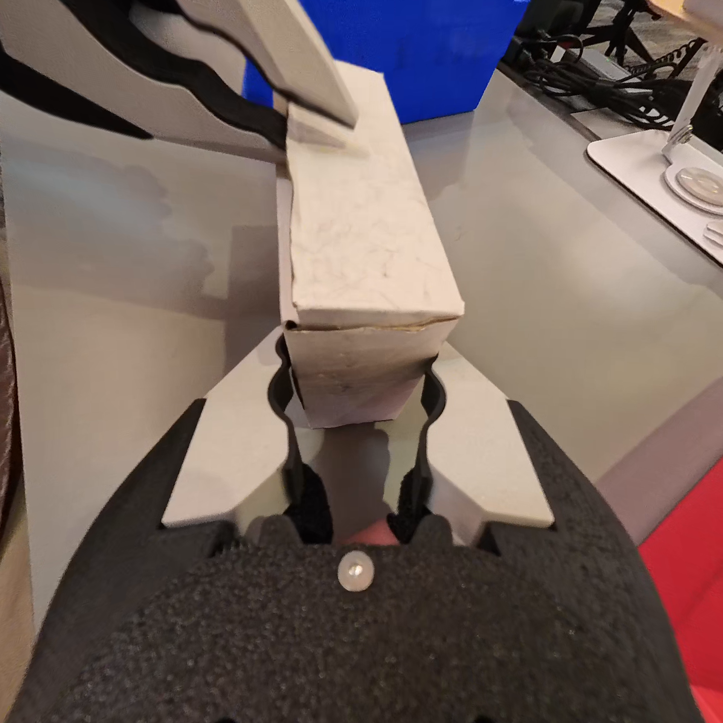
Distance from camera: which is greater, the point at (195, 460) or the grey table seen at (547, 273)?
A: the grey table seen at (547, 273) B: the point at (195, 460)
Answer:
A
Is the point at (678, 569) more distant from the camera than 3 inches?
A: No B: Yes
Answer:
B
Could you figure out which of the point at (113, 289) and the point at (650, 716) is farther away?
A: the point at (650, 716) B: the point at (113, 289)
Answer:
B
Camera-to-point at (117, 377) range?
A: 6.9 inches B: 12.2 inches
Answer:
A
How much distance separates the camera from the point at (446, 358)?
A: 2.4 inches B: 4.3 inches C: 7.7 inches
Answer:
B
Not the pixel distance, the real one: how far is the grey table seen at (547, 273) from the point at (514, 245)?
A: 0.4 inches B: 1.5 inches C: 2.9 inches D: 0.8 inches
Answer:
B
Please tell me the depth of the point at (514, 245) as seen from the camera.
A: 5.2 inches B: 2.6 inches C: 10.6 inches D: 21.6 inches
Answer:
C
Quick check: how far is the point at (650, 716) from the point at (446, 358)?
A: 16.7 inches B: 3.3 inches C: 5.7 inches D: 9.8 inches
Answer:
B
